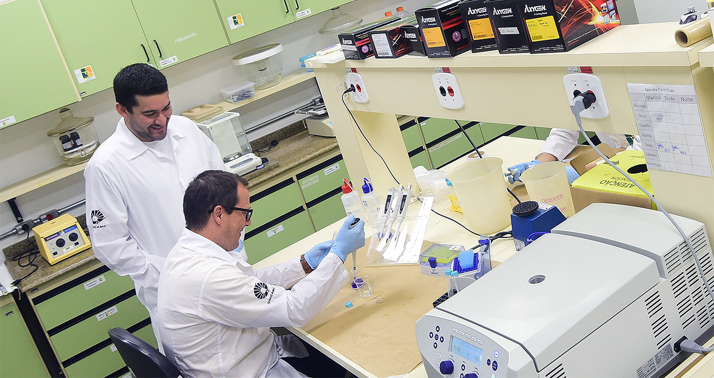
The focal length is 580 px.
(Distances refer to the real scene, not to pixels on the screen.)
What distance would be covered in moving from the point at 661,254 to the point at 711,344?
25 cm

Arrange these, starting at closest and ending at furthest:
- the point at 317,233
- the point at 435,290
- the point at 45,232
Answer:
1. the point at 435,290
2. the point at 317,233
3. the point at 45,232

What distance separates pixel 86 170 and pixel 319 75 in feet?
3.50

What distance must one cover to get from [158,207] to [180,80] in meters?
1.68

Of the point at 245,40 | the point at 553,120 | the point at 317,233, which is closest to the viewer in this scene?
the point at 553,120

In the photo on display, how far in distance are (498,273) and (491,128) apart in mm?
3238

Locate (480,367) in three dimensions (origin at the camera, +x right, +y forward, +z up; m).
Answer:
(0.24, 1.11, -0.34)

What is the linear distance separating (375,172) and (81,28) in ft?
6.74

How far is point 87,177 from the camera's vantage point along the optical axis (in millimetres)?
2436

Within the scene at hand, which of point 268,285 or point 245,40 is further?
point 245,40

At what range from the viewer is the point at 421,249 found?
1991mm

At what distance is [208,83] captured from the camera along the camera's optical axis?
404 cm

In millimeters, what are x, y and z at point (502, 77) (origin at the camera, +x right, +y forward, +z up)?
(384, 1523, 294)

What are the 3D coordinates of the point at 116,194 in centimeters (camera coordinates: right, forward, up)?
(-100, 241, -2)

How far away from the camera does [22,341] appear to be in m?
3.10

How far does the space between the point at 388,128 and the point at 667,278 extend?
4.74 feet

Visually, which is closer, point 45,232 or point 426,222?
point 426,222

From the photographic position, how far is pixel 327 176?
383 centimetres

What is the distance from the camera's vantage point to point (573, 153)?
8.57 ft

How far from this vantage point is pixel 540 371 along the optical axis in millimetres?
1032

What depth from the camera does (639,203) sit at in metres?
1.37

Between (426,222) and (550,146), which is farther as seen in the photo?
(550,146)

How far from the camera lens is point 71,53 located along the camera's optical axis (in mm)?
3297
